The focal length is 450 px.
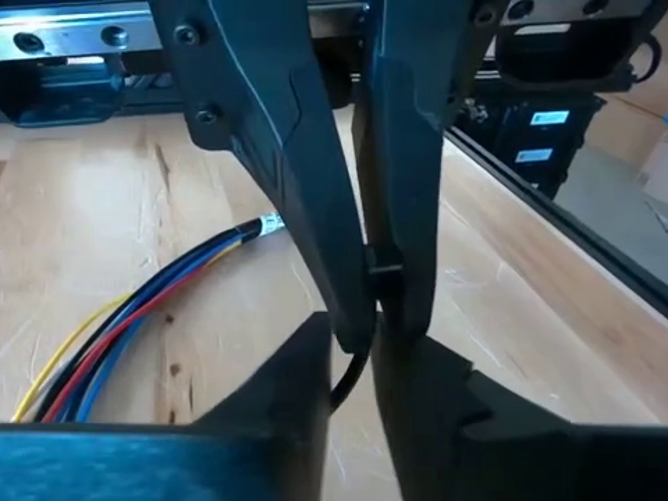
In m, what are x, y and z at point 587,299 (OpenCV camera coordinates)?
(0.125, 0.024, 0.230)

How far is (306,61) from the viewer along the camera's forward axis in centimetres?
8.5

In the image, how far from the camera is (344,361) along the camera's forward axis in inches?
7.12

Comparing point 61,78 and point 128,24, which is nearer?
point 128,24

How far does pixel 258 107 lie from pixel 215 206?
0.186 metres

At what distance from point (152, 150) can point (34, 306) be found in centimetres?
15.3

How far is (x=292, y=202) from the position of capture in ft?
0.286

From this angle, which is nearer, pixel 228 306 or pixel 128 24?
pixel 128 24

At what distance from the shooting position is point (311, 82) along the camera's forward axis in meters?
0.085

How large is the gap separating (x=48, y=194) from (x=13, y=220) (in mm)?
29

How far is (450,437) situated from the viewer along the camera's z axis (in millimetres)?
62

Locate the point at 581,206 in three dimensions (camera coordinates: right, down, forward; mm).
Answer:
(1042, -186, 1965)

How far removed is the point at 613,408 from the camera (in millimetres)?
179

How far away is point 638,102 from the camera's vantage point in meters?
2.164

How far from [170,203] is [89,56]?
0.157m

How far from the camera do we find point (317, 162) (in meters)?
0.082

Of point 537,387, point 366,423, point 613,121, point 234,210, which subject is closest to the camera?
point 366,423

